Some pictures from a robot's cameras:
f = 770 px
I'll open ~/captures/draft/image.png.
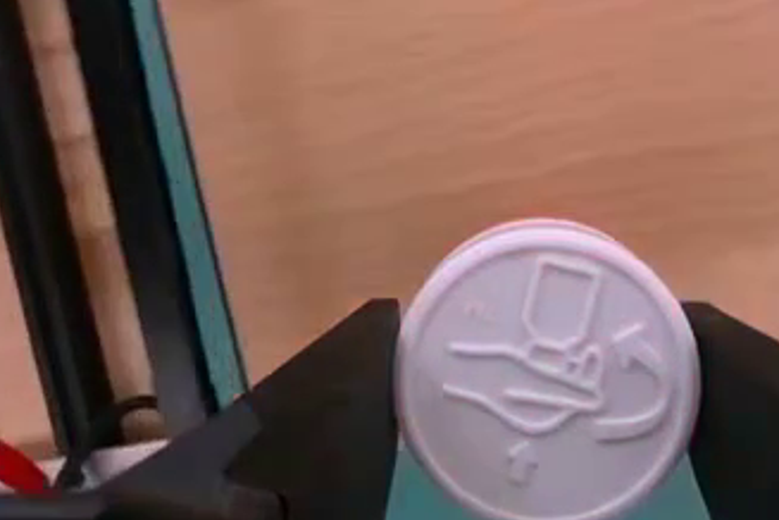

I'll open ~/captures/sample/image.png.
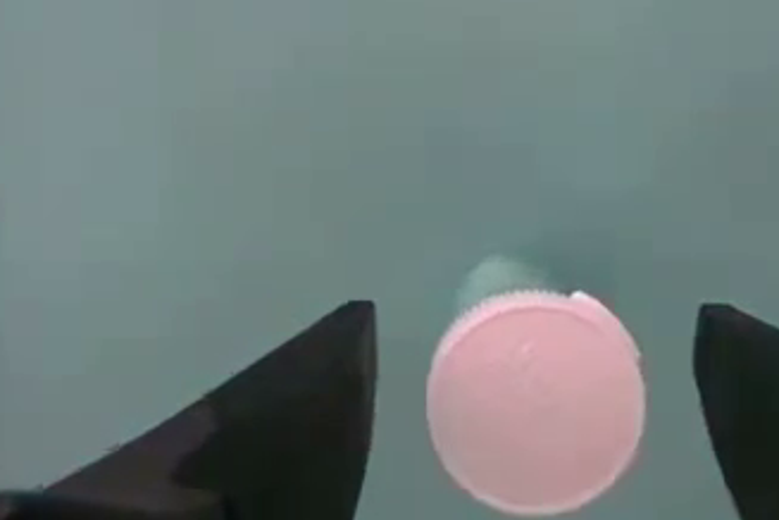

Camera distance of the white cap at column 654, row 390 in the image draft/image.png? Close to 91 millimetres.
